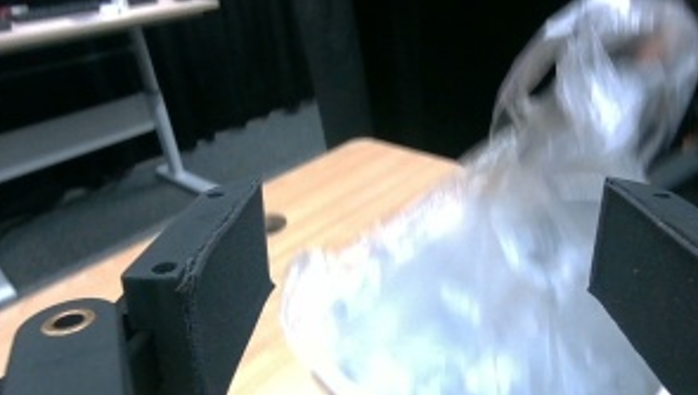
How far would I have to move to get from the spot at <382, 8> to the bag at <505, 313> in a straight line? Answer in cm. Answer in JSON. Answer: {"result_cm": 145.8}
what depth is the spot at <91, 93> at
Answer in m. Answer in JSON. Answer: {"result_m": 2.095}
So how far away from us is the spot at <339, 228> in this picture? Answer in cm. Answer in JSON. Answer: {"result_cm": 56.0}
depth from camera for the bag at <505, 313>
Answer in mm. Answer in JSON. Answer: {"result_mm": 165}
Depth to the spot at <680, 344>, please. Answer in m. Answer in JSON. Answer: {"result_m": 0.076}
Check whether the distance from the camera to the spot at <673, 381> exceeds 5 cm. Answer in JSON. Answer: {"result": true}
